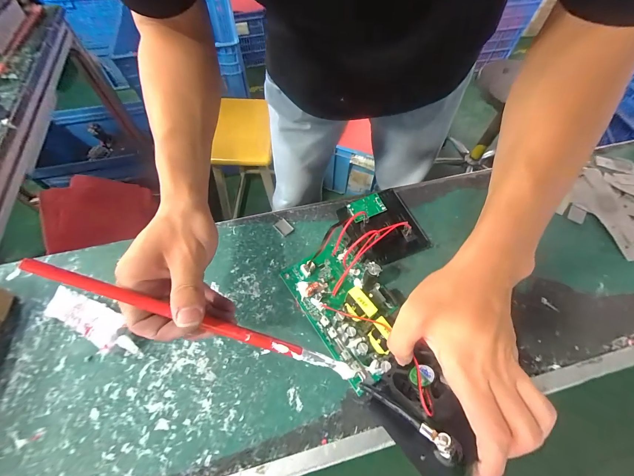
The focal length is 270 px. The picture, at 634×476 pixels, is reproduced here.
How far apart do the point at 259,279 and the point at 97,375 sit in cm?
18.5

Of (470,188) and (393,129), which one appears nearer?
(470,188)

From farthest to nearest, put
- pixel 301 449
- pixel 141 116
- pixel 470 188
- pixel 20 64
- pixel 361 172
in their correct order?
pixel 361 172, pixel 141 116, pixel 20 64, pixel 470 188, pixel 301 449

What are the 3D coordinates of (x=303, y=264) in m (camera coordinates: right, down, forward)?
(-0.017, 0.032, 0.327)

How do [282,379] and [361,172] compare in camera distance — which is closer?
[282,379]

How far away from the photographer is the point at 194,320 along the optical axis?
7.84 inches

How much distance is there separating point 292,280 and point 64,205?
904mm

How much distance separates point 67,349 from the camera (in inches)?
11.36

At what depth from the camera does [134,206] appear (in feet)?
3.809

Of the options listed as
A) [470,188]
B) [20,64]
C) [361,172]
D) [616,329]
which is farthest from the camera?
[361,172]

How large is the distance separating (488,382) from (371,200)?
0.776ft

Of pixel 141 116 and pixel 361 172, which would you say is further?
pixel 361 172

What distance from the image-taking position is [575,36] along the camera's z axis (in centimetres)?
22.2

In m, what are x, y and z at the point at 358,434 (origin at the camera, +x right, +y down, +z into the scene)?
(0.039, 0.184, 0.252)

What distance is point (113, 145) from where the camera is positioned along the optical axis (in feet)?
4.135

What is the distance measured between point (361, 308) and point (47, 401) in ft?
1.057

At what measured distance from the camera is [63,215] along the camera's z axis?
0.811 m

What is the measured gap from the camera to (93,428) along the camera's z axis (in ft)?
0.825

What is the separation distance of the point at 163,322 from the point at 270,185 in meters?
0.775

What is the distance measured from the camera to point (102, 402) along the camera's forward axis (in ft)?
0.862

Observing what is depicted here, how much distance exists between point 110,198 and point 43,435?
1.028 meters

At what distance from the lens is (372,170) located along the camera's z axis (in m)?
1.113

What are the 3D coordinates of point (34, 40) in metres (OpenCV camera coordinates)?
(-0.583, -0.408, 0.555)
